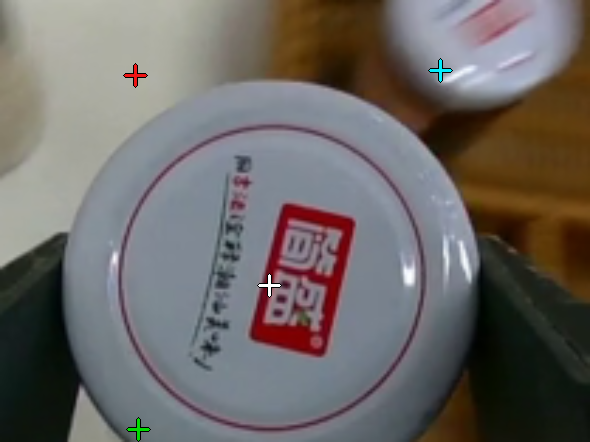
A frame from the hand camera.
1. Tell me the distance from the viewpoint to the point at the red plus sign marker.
~0.38 m
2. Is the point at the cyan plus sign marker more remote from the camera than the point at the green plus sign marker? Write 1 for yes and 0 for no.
1
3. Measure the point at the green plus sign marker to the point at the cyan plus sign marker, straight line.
~0.19 m
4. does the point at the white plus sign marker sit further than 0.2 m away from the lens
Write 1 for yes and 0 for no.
0
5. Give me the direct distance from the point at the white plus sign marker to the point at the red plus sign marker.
~0.27 m
